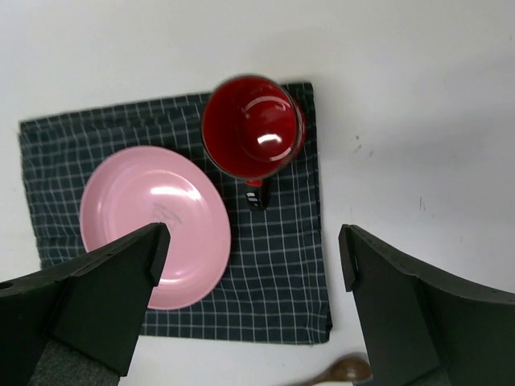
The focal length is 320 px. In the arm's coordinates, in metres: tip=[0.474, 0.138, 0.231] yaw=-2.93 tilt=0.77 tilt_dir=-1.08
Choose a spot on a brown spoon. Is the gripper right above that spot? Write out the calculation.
Brown spoon: pixel (351, 369)
Going straight down, the gripper lands at: (308, 183)
Error right in the picture ≈ 0.054 m
Error up in the picture ≈ -0.213 m
Picture right, in the arm's axes = (cos(yaw), sin(yaw)) = (cos(-2.93), sin(-2.93)) = (-0.978, -0.210)
Picture up, in the arm's axes = (-sin(yaw), cos(yaw)) = (0.210, -0.978)
Move = error right × picture right + error up × picture up = 0.054 × (-0.978, -0.210) + (-0.213) × (0.210, -0.978) = (-0.098, 0.197) m
Target = tip + move = (0.474, 0.138) + (-0.098, 0.197) = (0.376, 0.335) m
Distance to move = √((-0.098)² + 0.197²) = 0.220 m
Lined up (within 0.02 m)? 0.220 ≥ 0.02, so no
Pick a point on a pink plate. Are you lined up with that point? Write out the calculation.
Pink plate: pixel (143, 185)
Going straight down, the gripper lands at: (308, 183)
Error right in the picture ≈ -0.203 m
Error up in the picture ≈ -0.008 m
Picture right, in the arm's axes = (cos(yaw), sin(yaw)) = (cos(-2.93), sin(-2.93)) = (-0.978, -0.210)
Picture up, in the arm's axes = (-sin(yaw), cos(yaw)) = (0.210, -0.978)
Move = error right × picture right + error up × picture up = -0.203 × (-0.978, -0.210) + (-0.008) × (0.210, -0.978) = (0.197, 0.050) m
Target = tip + move = (0.474, 0.138) + (0.197, 0.050) = (0.671, 0.188) m
Distance to move = √(0.197² + 0.050²) = 0.203 m
Lined up (within 0.02 m)? 0.203 ≥ 0.02, so no
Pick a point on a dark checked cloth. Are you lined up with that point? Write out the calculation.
Dark checked cloth: pixel (269, 297)
Going straight down, the gripper lands at: (308, 183)
Error right in the picture ≈ -0.044 m
Error up in the picture ≈ -0.140 m
Picture right, in the arm's axes = (cos(yaw), sin(yaw)) = (cos(-2.93), sin(-2.93)) = (-0.978, -0.210)
Picture up, in the arm's axes = (-sin(yaw), cos(yaw)) = (0.210, -0.978)
Move = error right × picture right + error up × picture up = -0.044 × (-0.978, -0.210) + (-0.140) × (0.210, -0.978) = (0.014, 0.146) m
Target = tip + move = (0.474, 0.138) + (0.014, 0.146) = (0.488, 0.284) m
Distance to move = √(0.014² + 0.146²) = 0.147 m
Lined up (within 0.02 m)? 0.147 ≥ 0.02, so no
